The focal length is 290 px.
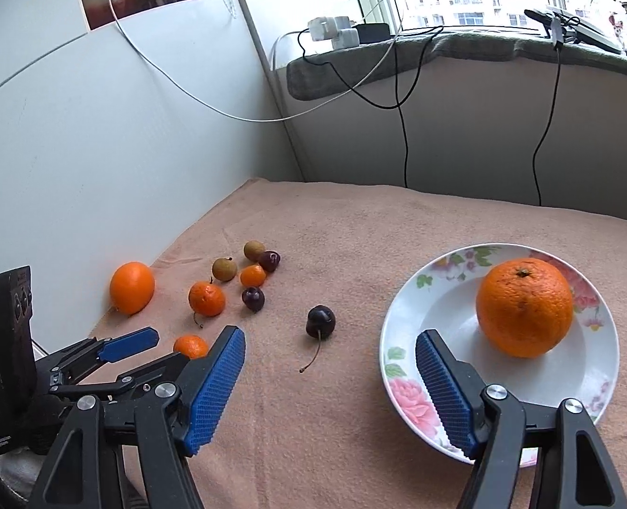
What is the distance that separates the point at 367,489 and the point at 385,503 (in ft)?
0.050

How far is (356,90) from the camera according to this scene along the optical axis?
0.444m

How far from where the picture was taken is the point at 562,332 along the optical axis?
12.8 cm

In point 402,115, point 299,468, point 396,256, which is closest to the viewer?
point 299,468

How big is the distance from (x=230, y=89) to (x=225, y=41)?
0.338ft

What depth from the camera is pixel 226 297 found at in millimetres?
318

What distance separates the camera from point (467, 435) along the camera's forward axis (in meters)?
0.058

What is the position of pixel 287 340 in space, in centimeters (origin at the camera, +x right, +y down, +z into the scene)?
(-2.3, 7.5, 24.9)

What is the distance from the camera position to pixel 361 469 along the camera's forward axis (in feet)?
0.484

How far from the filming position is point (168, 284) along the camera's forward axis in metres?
0.374

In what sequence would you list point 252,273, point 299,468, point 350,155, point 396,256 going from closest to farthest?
1. point 299,468
2. point 396,256
3. point 252,273
4. point 350,155

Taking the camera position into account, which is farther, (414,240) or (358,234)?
(358,234)

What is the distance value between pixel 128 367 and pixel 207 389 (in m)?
0.284

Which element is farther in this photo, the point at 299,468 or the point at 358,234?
the point at 358,234

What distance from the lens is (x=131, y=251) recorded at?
38.4cm

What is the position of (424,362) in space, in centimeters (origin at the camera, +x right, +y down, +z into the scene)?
(4.2, 4.1, 10.0)

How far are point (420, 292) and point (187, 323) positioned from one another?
0.812 feet

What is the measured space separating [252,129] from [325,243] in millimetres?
334

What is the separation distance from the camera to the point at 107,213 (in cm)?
34.1

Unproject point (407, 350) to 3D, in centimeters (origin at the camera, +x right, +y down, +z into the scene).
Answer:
(6.4, 6.5, 18.5)

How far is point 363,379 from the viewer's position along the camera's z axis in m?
0.199

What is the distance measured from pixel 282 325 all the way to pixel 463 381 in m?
0.205

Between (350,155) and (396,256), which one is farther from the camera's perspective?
(350,155)
